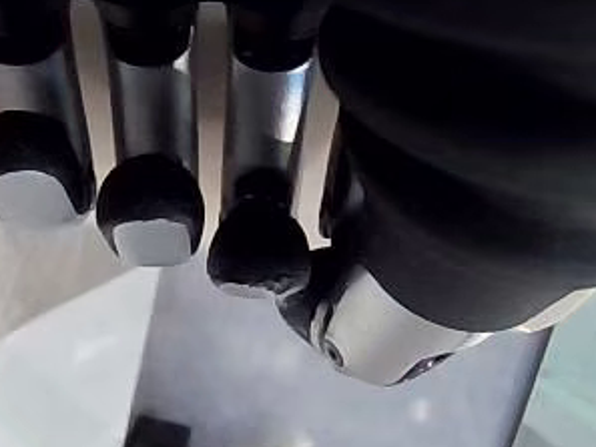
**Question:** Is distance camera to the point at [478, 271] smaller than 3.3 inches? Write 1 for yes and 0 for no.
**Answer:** 1

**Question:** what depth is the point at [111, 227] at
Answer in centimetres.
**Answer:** Approximately 9 centimetres.

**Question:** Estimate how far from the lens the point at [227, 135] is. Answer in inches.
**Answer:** Approximately 4 inches.

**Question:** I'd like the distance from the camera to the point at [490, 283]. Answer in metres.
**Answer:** Approximately 0.07 metres.

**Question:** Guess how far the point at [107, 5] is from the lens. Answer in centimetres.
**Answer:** Approximately 8 centimetres.

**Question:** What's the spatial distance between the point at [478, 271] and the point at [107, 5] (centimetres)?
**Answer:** Approximately 6 centimetres.

